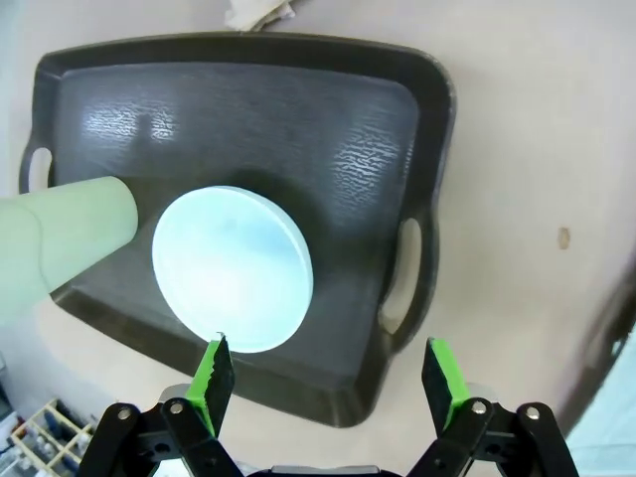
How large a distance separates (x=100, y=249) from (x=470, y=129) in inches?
11.22

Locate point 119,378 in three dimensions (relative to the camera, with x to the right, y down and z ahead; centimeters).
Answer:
(-26.2, 17.3, 40.3)

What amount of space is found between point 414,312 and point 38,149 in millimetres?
395

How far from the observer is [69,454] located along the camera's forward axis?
208.5 centimetres

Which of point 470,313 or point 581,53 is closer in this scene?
point 581,53

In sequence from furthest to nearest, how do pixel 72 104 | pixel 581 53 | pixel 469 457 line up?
pixel 72 104 > pixel 581 53 > pixel 469 457

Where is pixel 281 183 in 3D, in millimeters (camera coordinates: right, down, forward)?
(-26, -44, 250)

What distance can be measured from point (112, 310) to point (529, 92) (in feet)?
1.41

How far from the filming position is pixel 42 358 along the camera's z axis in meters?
2.27

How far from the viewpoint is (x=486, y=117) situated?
0.662 ft

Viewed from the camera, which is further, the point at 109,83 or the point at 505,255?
the point at 109,83

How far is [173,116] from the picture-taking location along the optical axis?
255 mm

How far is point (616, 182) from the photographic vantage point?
0.609ft

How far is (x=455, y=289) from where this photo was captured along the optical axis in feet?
0.80

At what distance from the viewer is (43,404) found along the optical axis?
8.761ft

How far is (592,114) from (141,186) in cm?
35.2

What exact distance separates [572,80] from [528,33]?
0.04 meters

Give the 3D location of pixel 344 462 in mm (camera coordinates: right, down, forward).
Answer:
(27, 231, 337)

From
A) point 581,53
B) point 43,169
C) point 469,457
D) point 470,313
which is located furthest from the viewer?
point 43,169

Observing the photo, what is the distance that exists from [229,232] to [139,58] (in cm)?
17.3

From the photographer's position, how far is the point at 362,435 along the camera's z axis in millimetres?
316

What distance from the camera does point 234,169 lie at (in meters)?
0.26

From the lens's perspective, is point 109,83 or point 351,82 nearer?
point 351,82
